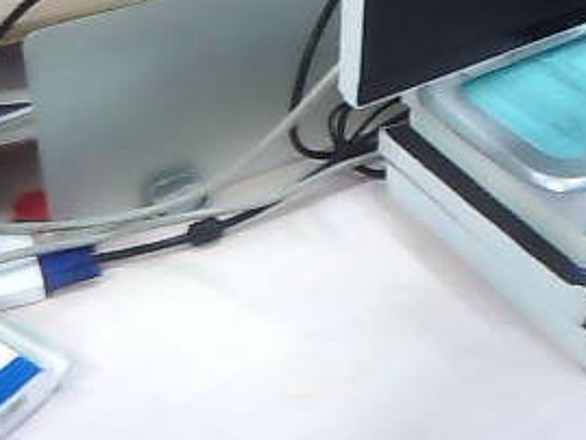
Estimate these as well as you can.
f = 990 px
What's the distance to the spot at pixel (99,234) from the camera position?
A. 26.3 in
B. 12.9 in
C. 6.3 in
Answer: A
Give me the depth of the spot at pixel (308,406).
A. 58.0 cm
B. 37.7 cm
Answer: A
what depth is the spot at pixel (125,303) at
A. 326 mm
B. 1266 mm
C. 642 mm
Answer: C
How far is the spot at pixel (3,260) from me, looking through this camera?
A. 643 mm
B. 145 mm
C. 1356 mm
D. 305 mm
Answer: A
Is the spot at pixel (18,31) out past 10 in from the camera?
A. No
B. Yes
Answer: B
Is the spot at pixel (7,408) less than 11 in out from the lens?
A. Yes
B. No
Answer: B
